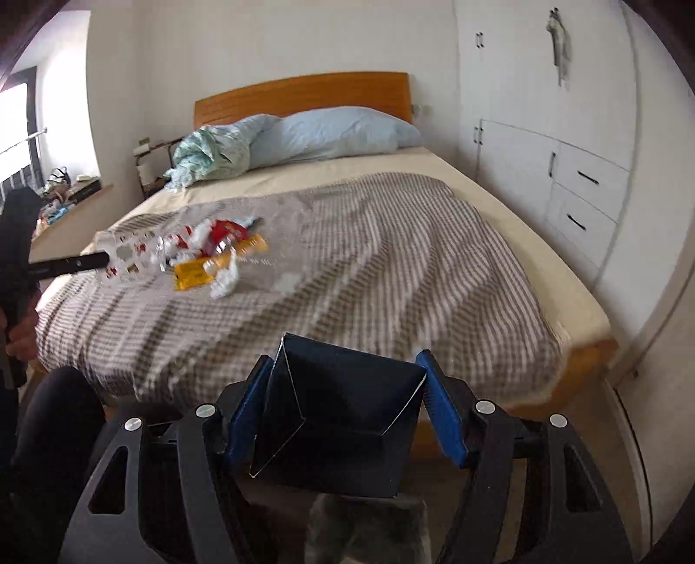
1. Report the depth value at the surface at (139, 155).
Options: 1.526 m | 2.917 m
1.526 m
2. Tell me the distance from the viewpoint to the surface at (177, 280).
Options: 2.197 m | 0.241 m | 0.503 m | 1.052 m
0.503 m
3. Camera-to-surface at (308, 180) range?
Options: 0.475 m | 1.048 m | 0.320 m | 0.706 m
1.048 m
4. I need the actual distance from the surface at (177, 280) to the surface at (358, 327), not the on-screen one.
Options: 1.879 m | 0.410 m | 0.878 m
0.410 m
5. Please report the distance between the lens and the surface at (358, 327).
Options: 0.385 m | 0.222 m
0.385 m
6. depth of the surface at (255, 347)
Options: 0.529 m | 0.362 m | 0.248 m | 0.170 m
0.362 m
